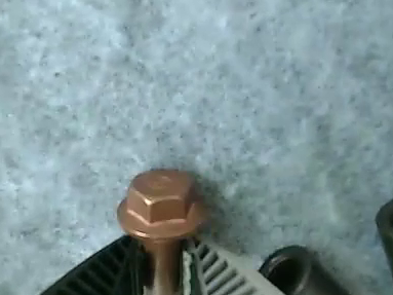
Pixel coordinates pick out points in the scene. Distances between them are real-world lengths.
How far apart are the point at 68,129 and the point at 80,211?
2.2 cm

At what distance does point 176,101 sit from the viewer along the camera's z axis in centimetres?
10.8

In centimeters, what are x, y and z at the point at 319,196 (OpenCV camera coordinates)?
(3.1, 1.2, 11.8)

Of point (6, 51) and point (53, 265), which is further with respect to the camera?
point (53, 265)

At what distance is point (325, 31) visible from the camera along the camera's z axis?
10.3 centimetres

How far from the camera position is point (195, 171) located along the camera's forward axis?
11.4 centimetres

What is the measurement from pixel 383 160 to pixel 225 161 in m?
0.04

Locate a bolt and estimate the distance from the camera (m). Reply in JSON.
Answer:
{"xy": [161, 205], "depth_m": 0.100}

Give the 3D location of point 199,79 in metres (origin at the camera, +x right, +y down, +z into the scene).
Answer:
(0.001, -0.015, 0.106)

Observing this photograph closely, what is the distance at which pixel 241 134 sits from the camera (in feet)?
0.36

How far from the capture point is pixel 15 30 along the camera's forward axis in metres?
0.10

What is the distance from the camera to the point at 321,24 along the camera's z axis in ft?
0.34

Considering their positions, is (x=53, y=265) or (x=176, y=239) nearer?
(x=176, y=239)

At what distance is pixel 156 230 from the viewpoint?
102mm

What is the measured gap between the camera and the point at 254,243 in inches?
4.83

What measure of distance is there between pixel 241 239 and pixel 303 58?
0.05 m

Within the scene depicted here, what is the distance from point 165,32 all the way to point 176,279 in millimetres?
59
